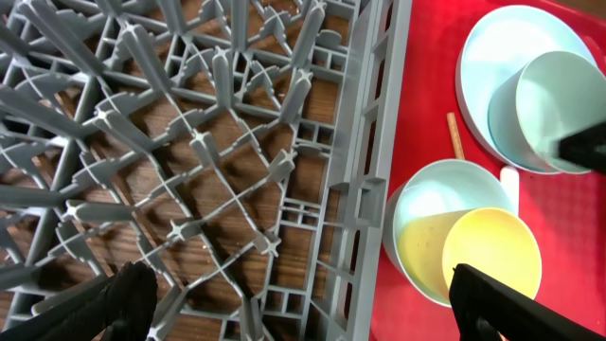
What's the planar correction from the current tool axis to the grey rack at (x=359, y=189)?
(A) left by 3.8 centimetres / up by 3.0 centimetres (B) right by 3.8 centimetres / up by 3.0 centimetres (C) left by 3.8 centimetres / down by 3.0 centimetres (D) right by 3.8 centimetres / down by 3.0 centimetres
D
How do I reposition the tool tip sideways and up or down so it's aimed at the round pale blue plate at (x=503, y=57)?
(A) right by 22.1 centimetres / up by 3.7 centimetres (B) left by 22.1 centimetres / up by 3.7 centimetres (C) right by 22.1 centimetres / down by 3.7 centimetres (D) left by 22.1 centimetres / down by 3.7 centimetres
A
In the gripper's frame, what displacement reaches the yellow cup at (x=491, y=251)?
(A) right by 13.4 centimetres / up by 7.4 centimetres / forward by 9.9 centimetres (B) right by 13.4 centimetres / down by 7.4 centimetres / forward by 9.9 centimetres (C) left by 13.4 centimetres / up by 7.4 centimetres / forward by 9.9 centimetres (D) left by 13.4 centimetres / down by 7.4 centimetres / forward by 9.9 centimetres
B
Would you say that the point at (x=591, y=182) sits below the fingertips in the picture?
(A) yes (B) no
B
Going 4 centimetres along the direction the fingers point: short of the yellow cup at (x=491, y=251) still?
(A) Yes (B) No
A
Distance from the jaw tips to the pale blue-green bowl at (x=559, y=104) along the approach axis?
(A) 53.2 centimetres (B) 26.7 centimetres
B
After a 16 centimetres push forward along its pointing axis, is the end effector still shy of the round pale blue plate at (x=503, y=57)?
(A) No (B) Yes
B
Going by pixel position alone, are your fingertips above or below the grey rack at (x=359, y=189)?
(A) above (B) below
B
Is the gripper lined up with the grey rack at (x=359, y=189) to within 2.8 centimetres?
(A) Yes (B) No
B
